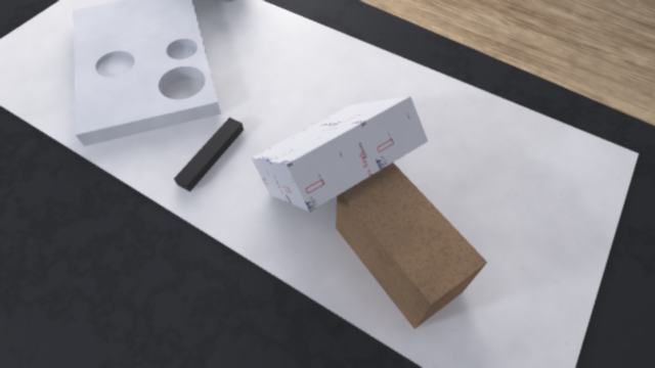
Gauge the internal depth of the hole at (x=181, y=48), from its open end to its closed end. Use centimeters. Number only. 0.9
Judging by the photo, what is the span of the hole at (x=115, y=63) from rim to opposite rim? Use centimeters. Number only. 4.0
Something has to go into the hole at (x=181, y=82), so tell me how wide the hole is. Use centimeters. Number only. 4.8
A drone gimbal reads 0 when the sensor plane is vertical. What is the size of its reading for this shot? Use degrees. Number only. 58
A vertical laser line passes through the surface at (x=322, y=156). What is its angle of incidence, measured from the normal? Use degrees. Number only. 44
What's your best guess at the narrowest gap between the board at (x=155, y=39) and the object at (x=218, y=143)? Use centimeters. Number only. 1.8
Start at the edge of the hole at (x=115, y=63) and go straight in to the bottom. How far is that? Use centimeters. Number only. 0.6
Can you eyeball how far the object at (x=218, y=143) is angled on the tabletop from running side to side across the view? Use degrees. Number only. 60
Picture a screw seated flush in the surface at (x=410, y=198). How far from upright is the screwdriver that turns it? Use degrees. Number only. 0
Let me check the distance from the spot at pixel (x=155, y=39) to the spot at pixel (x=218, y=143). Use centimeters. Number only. 16.5
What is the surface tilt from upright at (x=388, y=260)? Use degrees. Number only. 1
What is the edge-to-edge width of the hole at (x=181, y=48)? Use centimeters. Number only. 3.4
